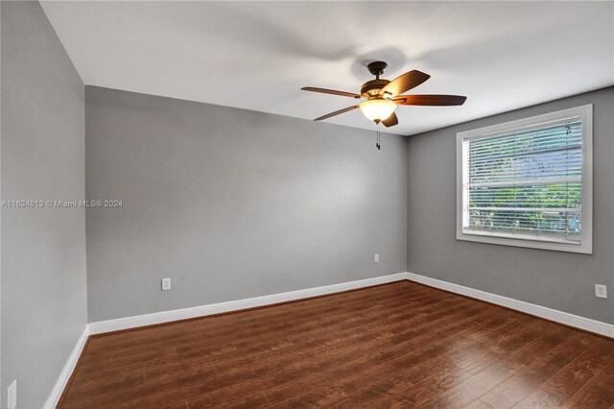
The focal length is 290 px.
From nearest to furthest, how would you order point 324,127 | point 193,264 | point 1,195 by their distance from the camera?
point 1,195 → point 193,264 → point 324,127

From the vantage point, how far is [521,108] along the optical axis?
135 inches

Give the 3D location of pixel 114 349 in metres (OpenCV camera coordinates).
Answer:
(-1.66, 1.26, 2.51)

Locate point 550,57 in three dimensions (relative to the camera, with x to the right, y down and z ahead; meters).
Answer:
(1.88, -1.14, 2.25)

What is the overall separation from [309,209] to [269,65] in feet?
6.70

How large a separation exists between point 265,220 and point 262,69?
5.94 ft

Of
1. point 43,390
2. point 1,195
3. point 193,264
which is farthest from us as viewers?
point 193,264

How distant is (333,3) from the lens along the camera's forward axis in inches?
64.4

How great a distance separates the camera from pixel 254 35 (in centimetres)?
196

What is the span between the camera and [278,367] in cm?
227

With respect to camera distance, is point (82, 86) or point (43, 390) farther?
point (82, 86)

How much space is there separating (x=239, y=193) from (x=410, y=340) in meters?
2.40

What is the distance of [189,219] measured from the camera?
10.5 feet

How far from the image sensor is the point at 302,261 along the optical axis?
393 cm

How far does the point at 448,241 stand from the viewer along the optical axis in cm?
430

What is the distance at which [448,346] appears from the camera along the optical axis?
2600 millimetres

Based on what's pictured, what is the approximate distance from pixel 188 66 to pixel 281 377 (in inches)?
101

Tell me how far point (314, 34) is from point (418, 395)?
8.16 ft

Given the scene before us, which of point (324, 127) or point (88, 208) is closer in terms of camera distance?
point (88, 208)

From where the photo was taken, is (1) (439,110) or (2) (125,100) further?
(1) (439,110)

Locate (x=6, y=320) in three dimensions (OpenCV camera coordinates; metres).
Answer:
(-1.30, 0.50, 1.26)

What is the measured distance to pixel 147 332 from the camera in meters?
2.87

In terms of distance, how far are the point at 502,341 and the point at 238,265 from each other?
2.81 m
